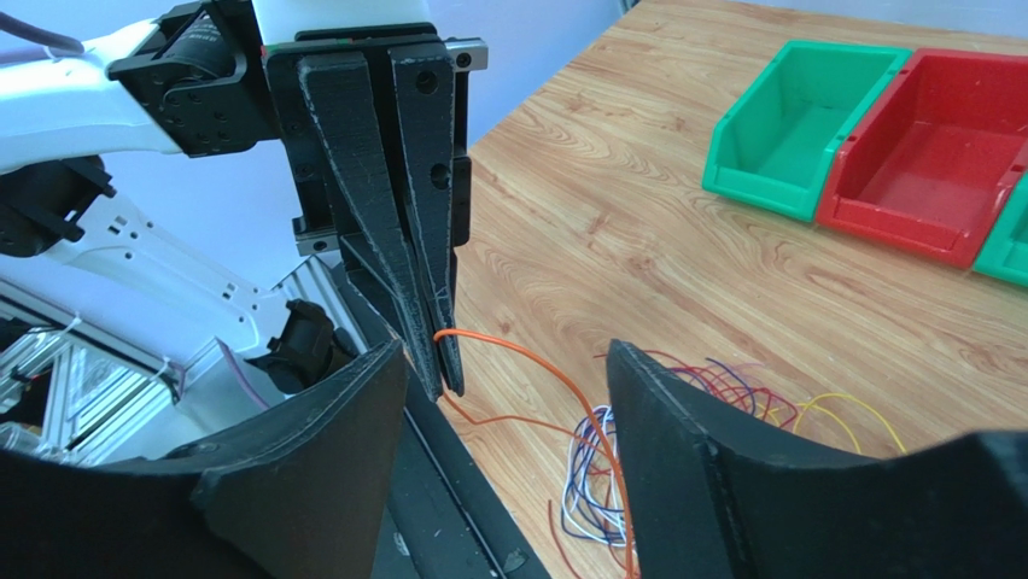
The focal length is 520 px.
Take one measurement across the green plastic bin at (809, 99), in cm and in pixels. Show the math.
True size ≈ 18.5 cm
Opposite edges: (746, 202), (841, 45)
Size in pixels = √((841 - 746)² + (202 - 45)²) = 184 px
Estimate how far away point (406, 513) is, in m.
0.522
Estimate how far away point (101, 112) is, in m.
0.287
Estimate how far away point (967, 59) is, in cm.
44.8
